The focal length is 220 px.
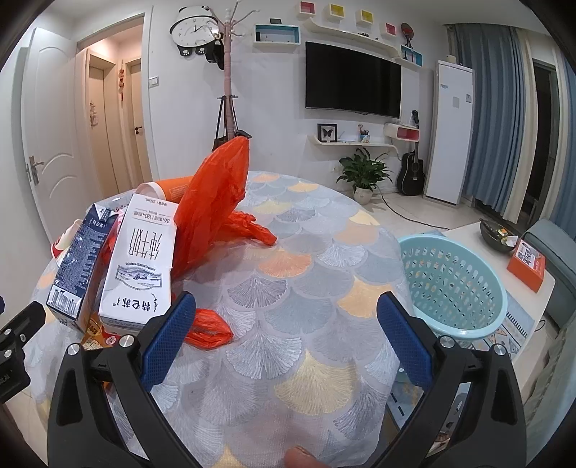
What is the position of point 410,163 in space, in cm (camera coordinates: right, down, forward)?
(142.5, -82.0, 221.8)

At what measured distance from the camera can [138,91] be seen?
86.39 inches

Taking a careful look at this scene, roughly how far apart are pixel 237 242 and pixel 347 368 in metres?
0.192

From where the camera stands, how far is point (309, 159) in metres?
1.941

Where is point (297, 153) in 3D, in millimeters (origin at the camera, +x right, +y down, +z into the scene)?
(82, -716, 1881)

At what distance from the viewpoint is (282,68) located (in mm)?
1461

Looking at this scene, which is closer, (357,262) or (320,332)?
(320,332)

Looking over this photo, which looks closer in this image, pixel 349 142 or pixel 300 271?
pixel 300 271

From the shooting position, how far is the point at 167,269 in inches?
5.51

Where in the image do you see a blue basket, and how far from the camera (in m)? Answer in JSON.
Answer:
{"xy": [452, 284], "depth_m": 0.396}

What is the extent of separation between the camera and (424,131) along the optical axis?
213.0cm

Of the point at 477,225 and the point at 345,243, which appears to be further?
the point at 477,225

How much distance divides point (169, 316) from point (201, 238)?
10.6cm

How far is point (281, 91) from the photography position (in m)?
1.568

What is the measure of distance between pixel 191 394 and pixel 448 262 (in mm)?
519

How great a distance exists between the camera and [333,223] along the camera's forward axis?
303 millimetres

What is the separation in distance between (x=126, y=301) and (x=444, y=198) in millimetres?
2917

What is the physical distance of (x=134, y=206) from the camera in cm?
15.5
